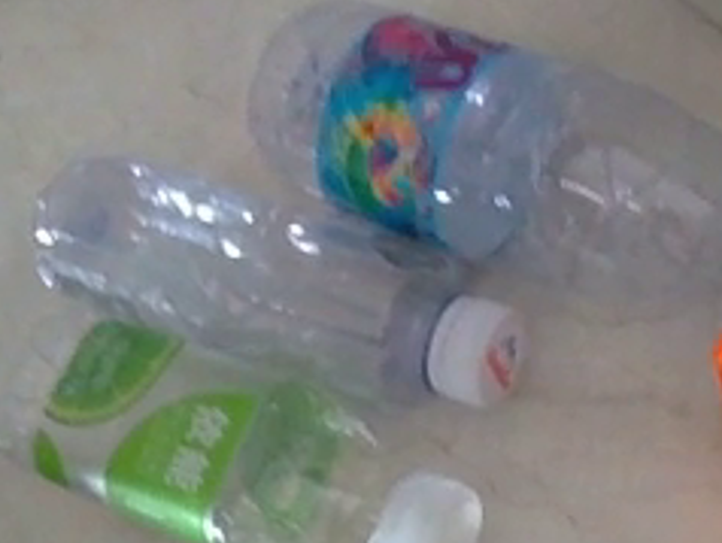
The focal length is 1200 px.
After the wrist spins the camera 180 degrees about its viewing axis, where does the blue-capped bottle at x=556, y=171 appear, right or left?
=> Left.
If I flick the white cap at x=477, y=353 sideways toward whichever left-or-right border of the image is farthest, does it go left or right?
=> Left.
